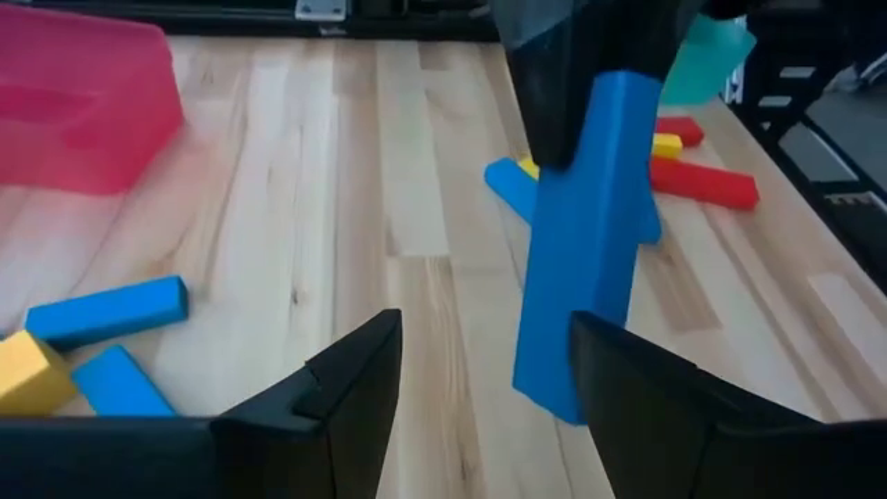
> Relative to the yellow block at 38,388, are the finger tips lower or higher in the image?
higher
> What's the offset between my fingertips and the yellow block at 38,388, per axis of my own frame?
left: 21.1 cm / down: 8.1 cm / forward: 8.5 cm
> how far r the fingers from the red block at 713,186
33.9 cm
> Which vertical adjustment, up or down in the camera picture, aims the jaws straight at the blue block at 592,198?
up
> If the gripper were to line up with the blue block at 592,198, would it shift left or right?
right
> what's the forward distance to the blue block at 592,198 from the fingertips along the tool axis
1.4 cm
